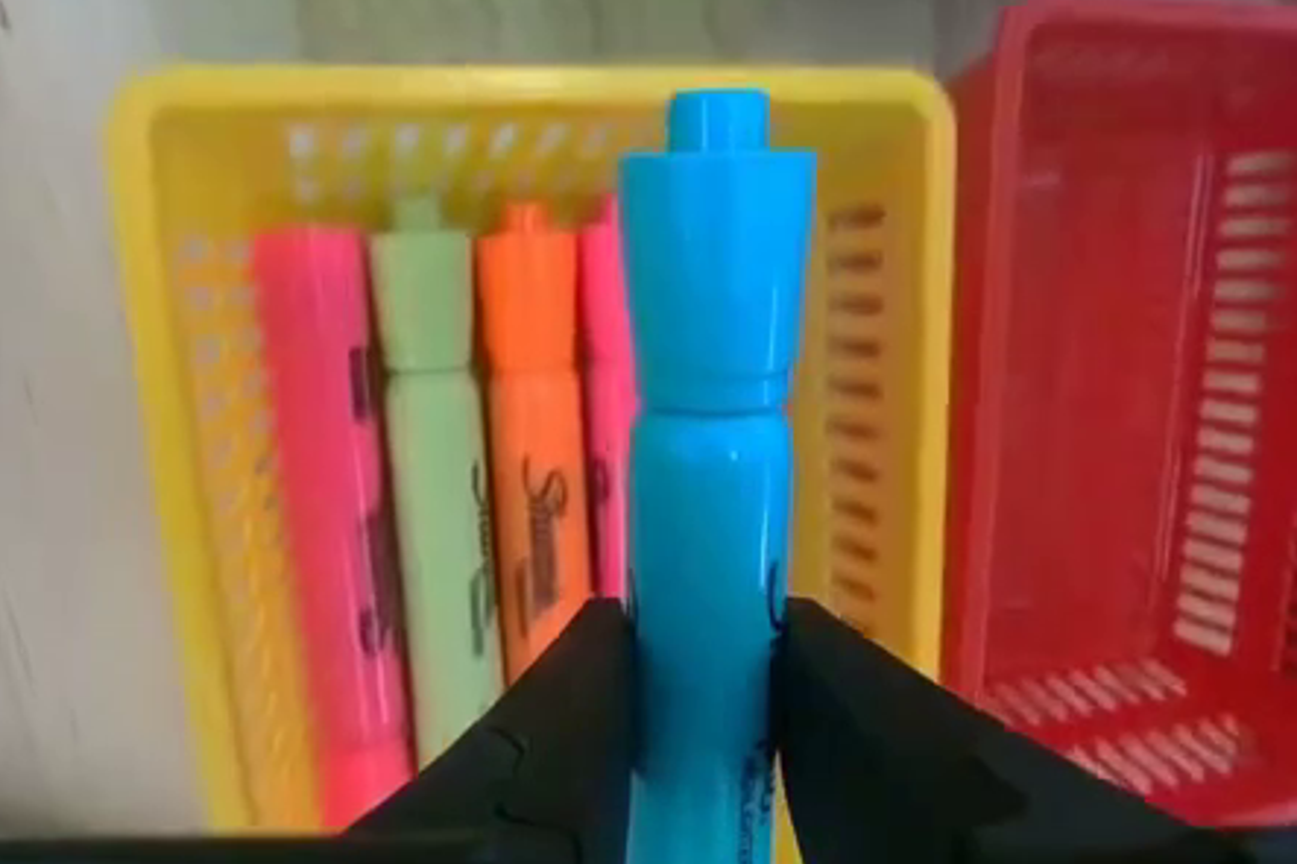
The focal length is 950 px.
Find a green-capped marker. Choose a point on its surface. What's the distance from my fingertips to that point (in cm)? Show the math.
Where the fingertips would meet: at (700, 629), depth ~ 10.9 cm
Green-capped marker: at (420, 253), depth ~ 15.8 cm
Ahead = object depth - fingertip depth = 15.8 - 10.9 = 4.9 cm
Right of the fingertips ~ -4.2 cm
Down from the fingertips ~ -5.4 cm
Straight-line distance = sqrt(ahead**2 + right**2 + down**2) = sqrt(4.9**2 + (-4.2)**2 + (-5.4)**2) = 8.4 cm
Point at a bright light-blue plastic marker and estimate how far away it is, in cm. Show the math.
Position in the image: (712, 197)
Opposite edges: (630, 540), (786, 540)
Apparent size = 786 - 630 = 156 px
Actual size ~ 1.5 cm
Depth = focal length * actual size / apparent size = 950 * 1.5 / 156 = 9.1 cm
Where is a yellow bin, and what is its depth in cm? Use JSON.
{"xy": [250, 144], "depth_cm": 12.4}
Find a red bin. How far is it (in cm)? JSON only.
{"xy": [1239, 165], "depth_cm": 21.2}
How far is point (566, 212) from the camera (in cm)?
17.0
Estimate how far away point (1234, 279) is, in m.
0.216
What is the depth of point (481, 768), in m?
0.067
